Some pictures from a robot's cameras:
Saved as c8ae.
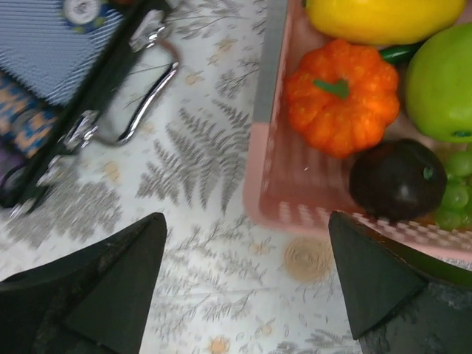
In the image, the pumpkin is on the right.
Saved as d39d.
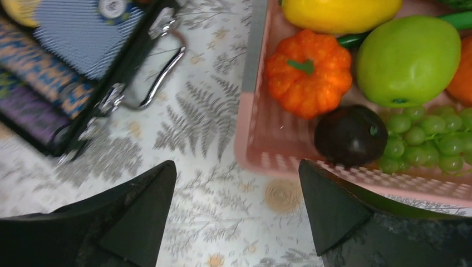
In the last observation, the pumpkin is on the right.
